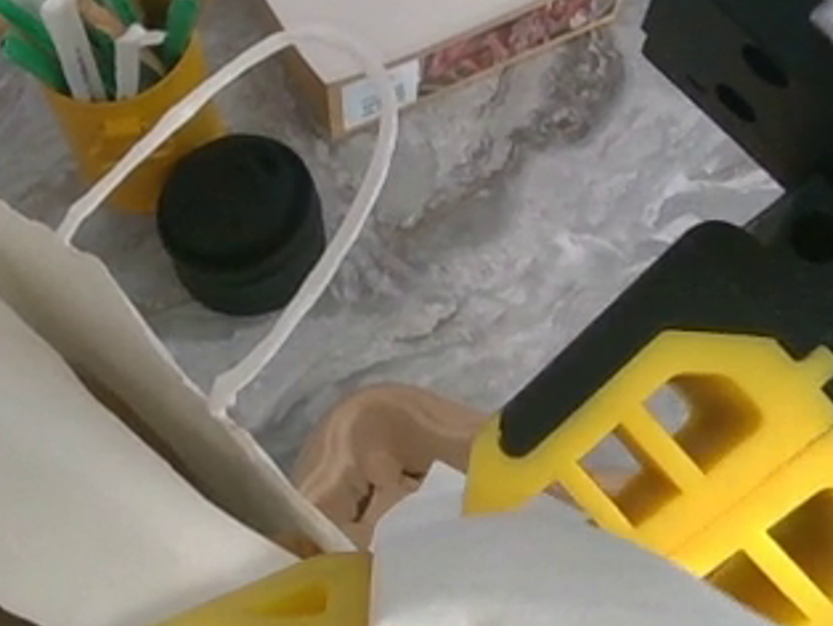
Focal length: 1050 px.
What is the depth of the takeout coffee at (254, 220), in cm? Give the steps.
True span: about 8.4 cm
Edge pixels: (171, 258), (316, 192)
Span in pixels = sqrt((316 - 171)^2 + (258 - 192)^2) = 159 px
Distance from the camera = focal length * true span / span in pixels = 1050 * 8.4 / 159 = 55.5 cm
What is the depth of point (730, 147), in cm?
63.9
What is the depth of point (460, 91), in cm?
66.3
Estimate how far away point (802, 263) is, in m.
0.12
